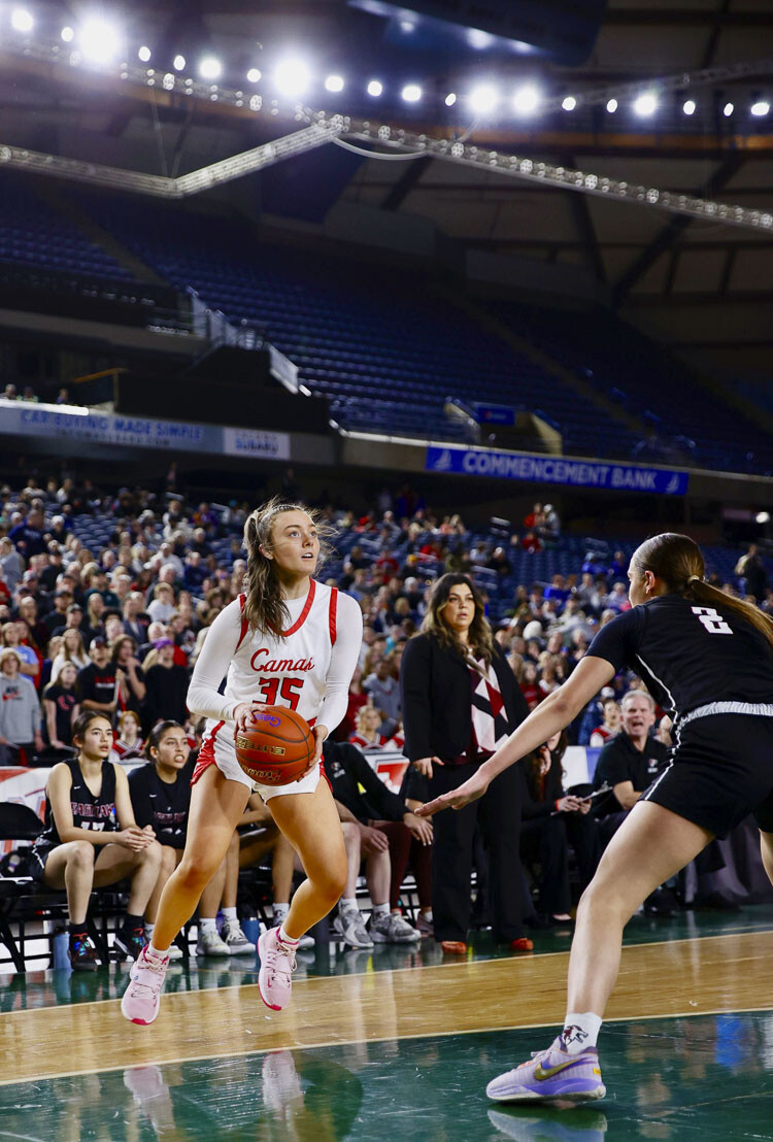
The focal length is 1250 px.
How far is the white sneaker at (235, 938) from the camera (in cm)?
758.6
